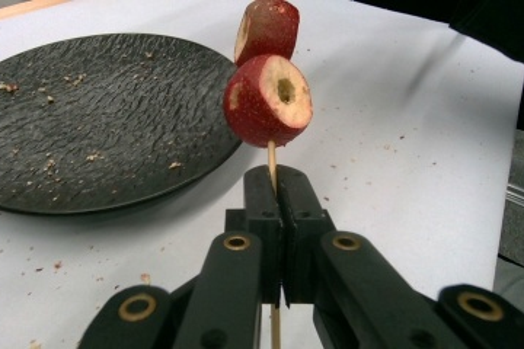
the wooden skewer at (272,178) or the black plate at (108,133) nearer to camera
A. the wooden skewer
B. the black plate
A. the wooden skewer
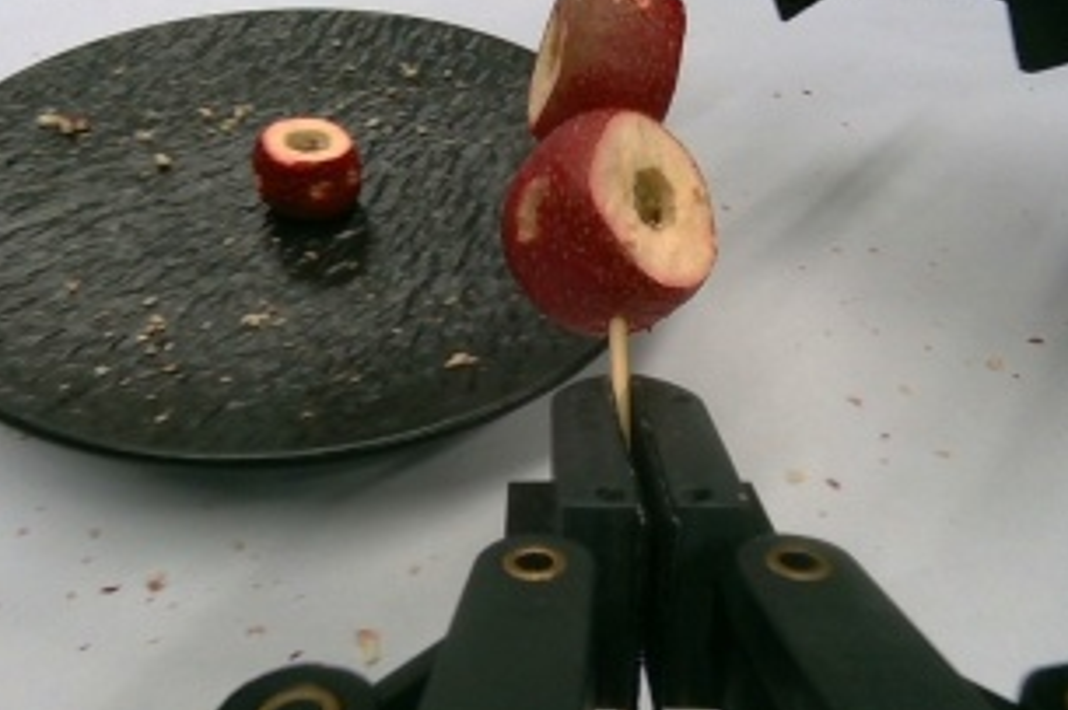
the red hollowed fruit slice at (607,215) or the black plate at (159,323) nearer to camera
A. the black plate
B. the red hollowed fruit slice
B. the red hollowed fruit slice
